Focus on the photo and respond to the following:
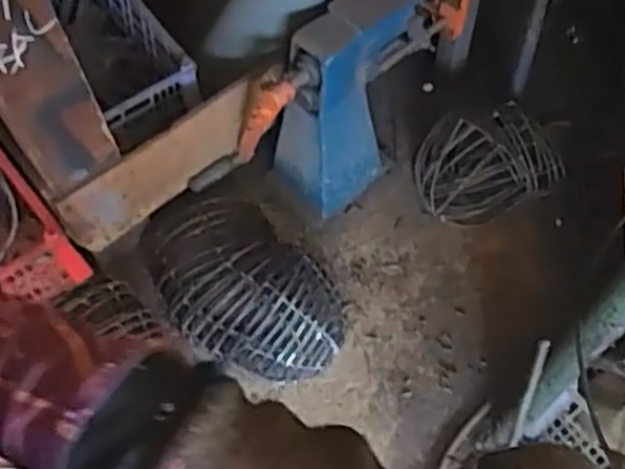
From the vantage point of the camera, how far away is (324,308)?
1366 mm

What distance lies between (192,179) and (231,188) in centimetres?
8.9

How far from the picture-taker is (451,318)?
57.66 inches

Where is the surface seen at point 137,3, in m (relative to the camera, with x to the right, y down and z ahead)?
(-0.353, -0.480, 1.570)

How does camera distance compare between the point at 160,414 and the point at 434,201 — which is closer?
the point at 160,414

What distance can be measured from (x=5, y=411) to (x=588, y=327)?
0.717 meters

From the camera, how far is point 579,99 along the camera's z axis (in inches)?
74.19

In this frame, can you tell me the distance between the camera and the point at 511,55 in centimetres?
160.5

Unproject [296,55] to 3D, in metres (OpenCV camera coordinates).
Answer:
(-0.024, -0.317, 1.304)

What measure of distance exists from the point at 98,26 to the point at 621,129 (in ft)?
4.087

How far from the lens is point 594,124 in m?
1.860

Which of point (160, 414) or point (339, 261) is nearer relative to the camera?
point (160, 414)

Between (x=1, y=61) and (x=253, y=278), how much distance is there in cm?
53.0

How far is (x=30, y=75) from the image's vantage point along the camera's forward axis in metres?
1.092

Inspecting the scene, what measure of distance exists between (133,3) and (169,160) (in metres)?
0.397

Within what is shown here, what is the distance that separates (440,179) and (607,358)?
698mm

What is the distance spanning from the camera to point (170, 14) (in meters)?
1.950

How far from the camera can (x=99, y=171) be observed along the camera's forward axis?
4.379 feet

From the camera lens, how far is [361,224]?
1.596m

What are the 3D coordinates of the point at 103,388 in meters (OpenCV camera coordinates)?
(-0.084, 0.062, 0.327)
